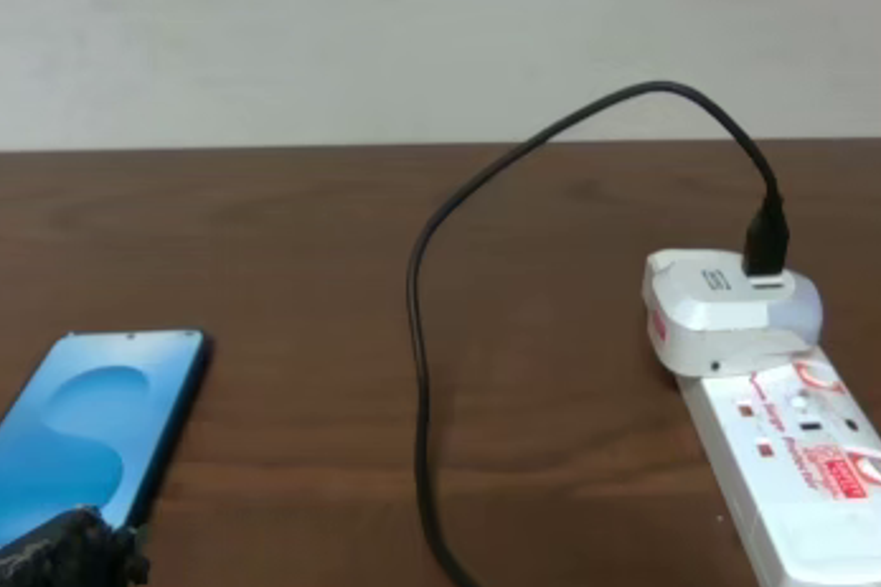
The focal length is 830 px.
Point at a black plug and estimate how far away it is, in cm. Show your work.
Pixel: (770, 229)
Endpoints: (766, 196), (766, 275)
Span in pixels = 275 − 196 = 79 px
Actual span ≈ 3.4 cm
Distance from the camera = focal length × actual span ÷ span in pixels = 830 × 3.4 ÷ 79 = 35.7 cm
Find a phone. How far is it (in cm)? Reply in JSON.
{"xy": [82, 443], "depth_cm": 33.4}
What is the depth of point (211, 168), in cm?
56.9
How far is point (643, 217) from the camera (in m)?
0.52
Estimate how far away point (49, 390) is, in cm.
36.1
